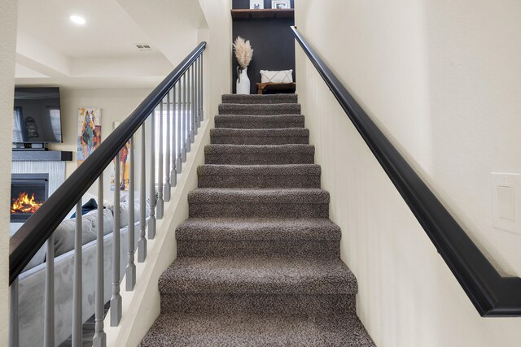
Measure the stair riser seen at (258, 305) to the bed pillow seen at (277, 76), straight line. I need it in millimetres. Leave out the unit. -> 3420
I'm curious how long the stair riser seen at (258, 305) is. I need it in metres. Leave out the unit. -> 0.989
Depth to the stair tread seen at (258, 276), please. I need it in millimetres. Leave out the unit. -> 1638
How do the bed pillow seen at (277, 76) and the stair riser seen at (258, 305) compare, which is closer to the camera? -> stair riser
